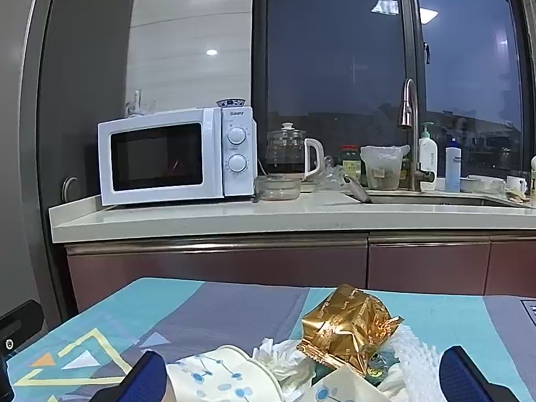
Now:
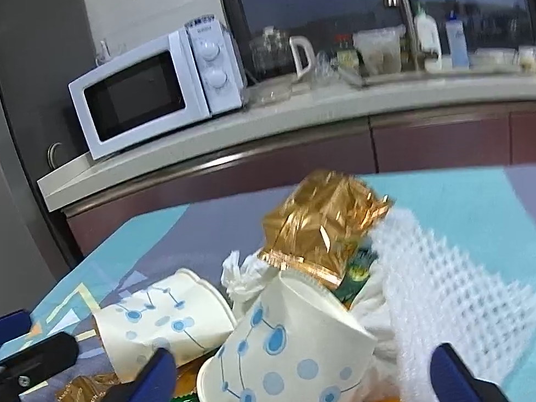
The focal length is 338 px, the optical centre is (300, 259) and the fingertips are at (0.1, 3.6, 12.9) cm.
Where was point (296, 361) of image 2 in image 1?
out of view
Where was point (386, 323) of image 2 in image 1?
out of view
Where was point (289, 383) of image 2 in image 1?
out of view
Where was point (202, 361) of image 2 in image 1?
out of view
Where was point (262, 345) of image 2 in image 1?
out of view
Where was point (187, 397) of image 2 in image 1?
out of view
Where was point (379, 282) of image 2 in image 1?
[397, 380]
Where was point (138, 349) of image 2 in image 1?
out of view
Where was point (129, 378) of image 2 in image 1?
out of view
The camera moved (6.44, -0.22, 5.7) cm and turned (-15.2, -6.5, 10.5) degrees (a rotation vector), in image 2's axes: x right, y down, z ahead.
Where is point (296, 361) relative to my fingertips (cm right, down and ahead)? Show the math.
In image 1: out of view, so can't triangulate
Estimated depth ≈ 11.7 cm
Right of the camera = (x - centre x) · depth / focal length = (296 - 300) · 11.7 / 338 = -0.1 cm
Down from the camera = (y - centre y) · depth / focal length = (361 - 259) · 11.7 / 338 = 3.5 cm
From the fingertips = (right, down, depth) - fingertips = (-0.1, 3.5, 11.7) - (0.1, 3.6, 12.9) = (-0.2, -0.1, -1.2) cm
Between the fingers? yes
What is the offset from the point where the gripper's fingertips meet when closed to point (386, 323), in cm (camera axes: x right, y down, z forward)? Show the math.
In image 1: out of view, so can't triangulate
Estimated depth ≈ 16.3 cm
Right of the camera ≈ 4.3 cm
Down from the camera ≈ 3.2 cm
From the fingertips = (right, down, depth) - fingertips = (4.3, 3.2, 16.3) - (0.1, 3.6, 12.9) = (4.2, -0.4, 3.4) cm
Between the fingers? no
